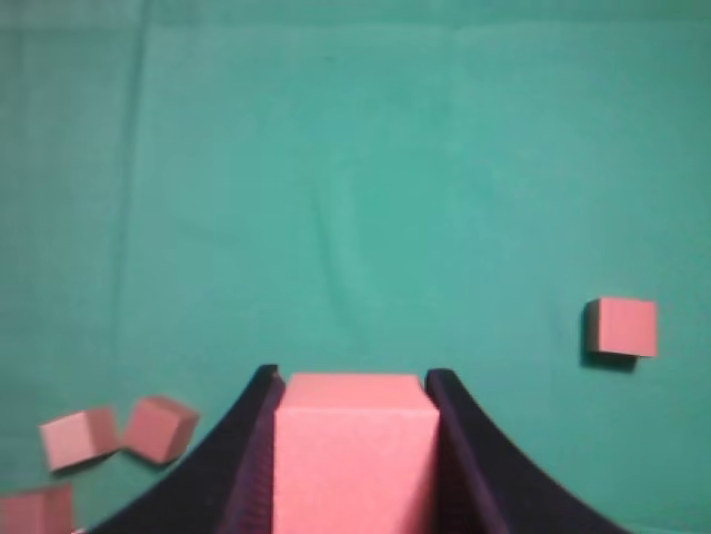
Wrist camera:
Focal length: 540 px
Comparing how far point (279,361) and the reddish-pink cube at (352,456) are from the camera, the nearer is the reddish-pink cube at (352,456).
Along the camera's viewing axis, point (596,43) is 36.0 cm out.
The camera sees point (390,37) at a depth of 38.4 cm.
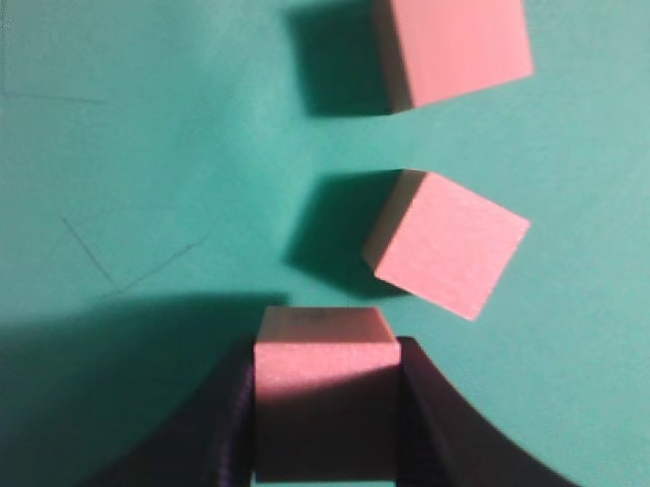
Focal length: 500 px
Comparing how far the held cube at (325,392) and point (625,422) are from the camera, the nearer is the held cube at (325,392).
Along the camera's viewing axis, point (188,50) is 14.3 cm out.
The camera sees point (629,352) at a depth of 17.0 cm.
